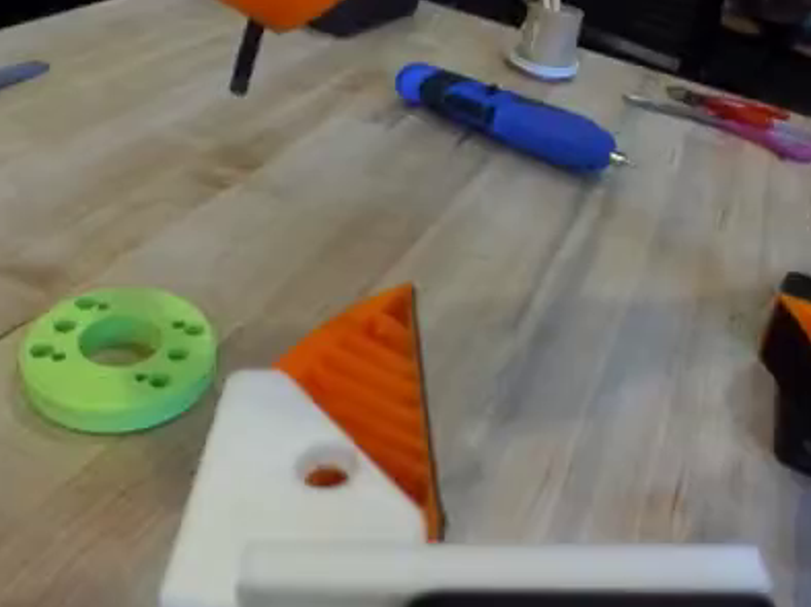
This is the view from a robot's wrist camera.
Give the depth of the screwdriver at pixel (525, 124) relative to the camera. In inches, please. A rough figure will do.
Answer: 25 in
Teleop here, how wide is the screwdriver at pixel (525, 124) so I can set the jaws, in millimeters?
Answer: 42 mm
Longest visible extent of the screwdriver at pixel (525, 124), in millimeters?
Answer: 219 mm
